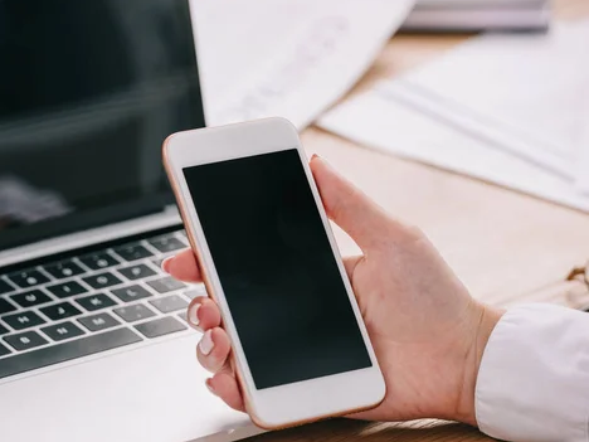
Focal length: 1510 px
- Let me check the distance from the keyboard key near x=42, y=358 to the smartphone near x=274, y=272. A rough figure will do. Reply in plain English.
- In the real scene, the keyboard key near x=42, y=358 and the smartphone near x=274, y=272 are separated by 12 centimeters, point to point.
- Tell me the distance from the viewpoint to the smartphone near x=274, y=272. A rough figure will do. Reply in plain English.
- The estimated depth of the smartphone near x=274, y=272 from the camera is 65 centimeters.
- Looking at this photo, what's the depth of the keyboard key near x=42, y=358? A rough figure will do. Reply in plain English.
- The estimated depth of the keyboard key near x=42, y=358 from the camera is 69 centimeters.
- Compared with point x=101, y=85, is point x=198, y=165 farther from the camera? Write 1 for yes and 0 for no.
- 0
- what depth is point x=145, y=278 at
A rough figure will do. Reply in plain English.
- From the viewpoint of this photo, point x=145, y=278 is 75 centimeters away.
